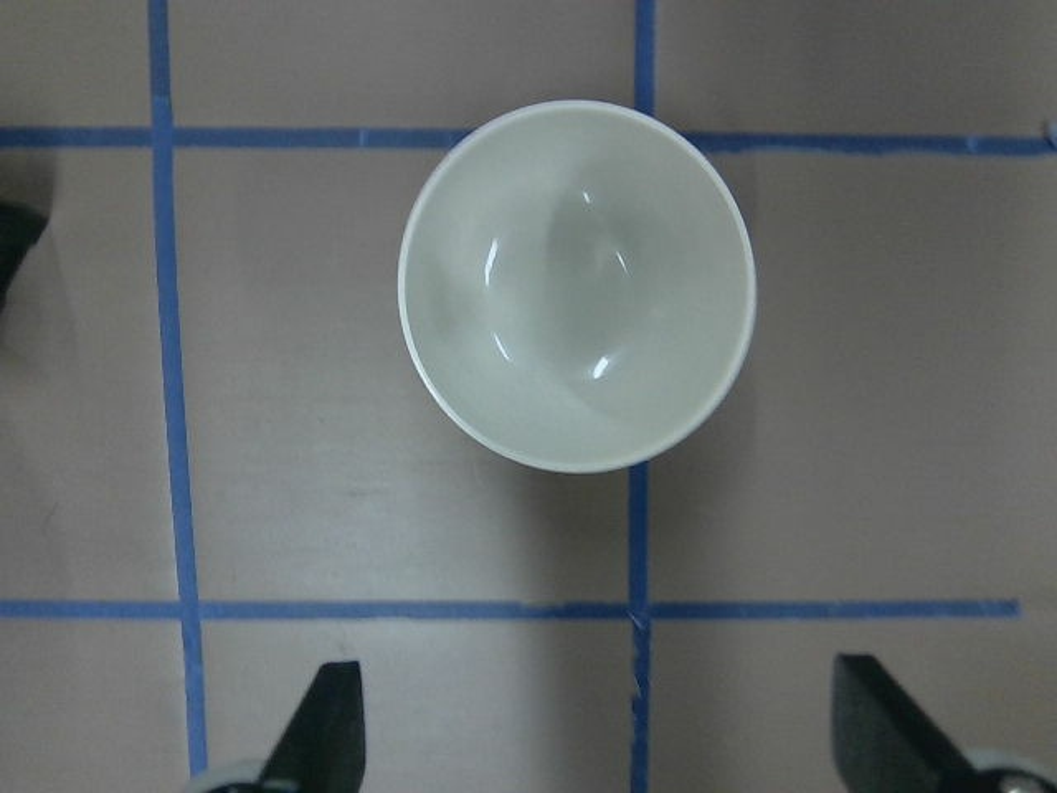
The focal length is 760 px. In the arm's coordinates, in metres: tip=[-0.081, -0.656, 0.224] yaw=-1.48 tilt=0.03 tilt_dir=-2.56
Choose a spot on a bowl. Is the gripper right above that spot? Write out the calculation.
Bowl: pixel (578, 276)
Where the gripper would land: (555, 475)
Offset right in the image ≈ 0.013 m
Offset up in the image ≈ 0.089 m
Image right, in the arm's axes = (cos(yaw), sin(yaw)) = (cos(-1.48), sin(-1.48)) = (0.091, -0.996)
Image up, in the arm's axes = (-sin(yaw), cos(yaw)) = (0.996, 0.091)
Move = offset right × image right + offset up × image up = 0.013 × (0.091, -0.996) + 0.089 × (0.996, 0.091) = (0.090, -0.005) m
New position = tip + move = (-0.081, -0.656) + (0.090, -0.005) = (0.009, -0.661) m
Distance to move = √(0.090² + (-0.005)²) = 0.090 m
Lined up (within 0.02 m)? 0.090 ≥ 0.02, so no
